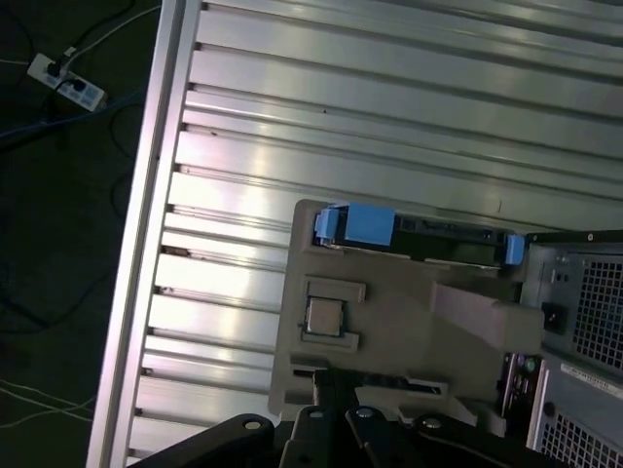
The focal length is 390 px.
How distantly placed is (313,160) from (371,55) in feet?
0.388

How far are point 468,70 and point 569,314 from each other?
0.803 ft

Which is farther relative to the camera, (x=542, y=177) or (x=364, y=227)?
(x=542, y=177)

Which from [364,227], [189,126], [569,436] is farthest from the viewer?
[189,126]

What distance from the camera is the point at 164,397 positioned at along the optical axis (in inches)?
14.65

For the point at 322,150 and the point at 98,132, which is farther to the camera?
the point at 98,132

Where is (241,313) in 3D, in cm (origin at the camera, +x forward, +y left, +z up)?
(37.4, 6.5, -7.2)

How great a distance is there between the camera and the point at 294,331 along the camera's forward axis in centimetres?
36.5

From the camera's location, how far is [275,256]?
375 mm

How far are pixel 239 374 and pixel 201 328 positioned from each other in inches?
2.33

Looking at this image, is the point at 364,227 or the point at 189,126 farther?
the point at 189,126

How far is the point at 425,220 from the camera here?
222 millimetres

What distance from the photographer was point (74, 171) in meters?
1.171

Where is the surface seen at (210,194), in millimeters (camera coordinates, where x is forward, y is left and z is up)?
(374, 95, 42)

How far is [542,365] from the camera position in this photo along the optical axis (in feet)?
1.055

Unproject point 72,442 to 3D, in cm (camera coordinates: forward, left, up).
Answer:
(118.2, 73.3, -62.9)

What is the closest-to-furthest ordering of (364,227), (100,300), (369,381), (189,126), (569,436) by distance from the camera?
1. (364,227)
2. (569,436)
3. (369,381)
4. (189,126)
5. (100,300)

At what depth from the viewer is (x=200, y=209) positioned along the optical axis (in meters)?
0.375

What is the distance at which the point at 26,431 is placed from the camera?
1.176 meters

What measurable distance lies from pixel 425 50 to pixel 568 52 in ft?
0.474

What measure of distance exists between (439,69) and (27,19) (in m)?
1.369

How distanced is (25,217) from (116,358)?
1062 millimetres

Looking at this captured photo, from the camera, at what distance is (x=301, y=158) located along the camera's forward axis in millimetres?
376
